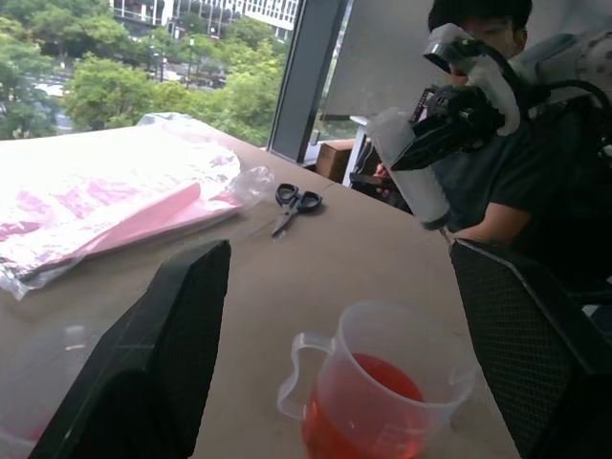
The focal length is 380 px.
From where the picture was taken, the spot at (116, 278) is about 361 mm away.
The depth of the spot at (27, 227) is 362 mm.
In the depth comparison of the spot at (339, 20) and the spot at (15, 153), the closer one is the spot at (15, 153).
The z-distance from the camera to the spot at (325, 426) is 236 mm.
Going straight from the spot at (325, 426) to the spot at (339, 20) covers 1219 mm.
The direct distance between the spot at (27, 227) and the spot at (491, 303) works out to 417 mm.
